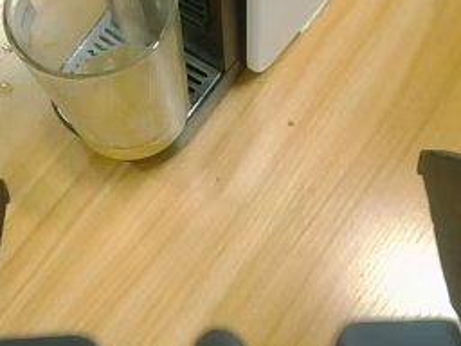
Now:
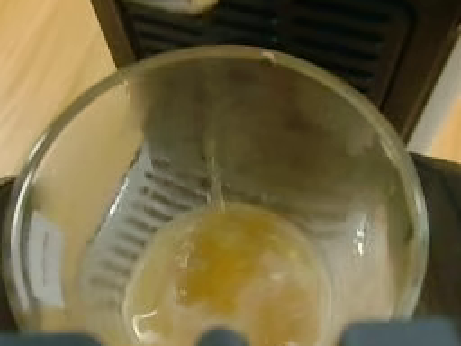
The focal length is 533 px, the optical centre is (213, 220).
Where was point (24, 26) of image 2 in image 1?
out of view
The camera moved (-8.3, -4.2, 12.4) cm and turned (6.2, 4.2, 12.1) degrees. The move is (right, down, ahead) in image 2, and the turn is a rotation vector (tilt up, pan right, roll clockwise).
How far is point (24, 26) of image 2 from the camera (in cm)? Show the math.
Same point in image 1: out of view, so can't triangulate
Estimated depth ≈ 26.0 cm
